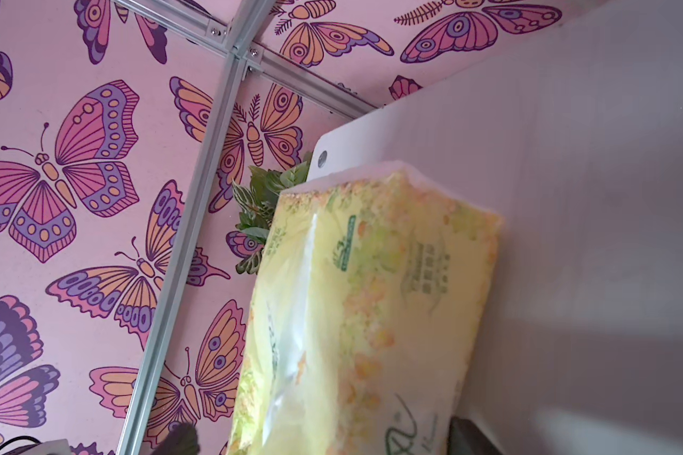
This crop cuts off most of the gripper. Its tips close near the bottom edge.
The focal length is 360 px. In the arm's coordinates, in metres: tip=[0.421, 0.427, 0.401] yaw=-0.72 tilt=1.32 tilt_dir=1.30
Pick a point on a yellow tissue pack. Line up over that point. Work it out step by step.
Yellow tissue pack: pixel (380, 252)
Spot straight below the gripper: (330, 444)
Gap right in the picture ≈ 0.029 m
Gap up in the picture ≈ 0.040 m
Picture right, in the arm's axes = (cos(yaw), sin(yaw)) = (cos(-0.72), sin(-0.72)) = (0.752, -0.659)
Picture up, in the arm's axes = (-sin(yaw), cos(yaw)) = (0.659, 0.752)
Move = gap right × picture right + gap up × picture up = 0.029 × (0.752, -0.659) + 0.040 × (0.659, 0.752) = (0.048, 0.011) m
Goal = tip + move = (0.421, 0.427) + (0.048, 0.011) = (0.469, 0.438) m
Length of the move = √(0.048² + 0.011²) = 0.049 m
Already lined up (within 0.02 m)? 0.049 ≥ 0.02, so no
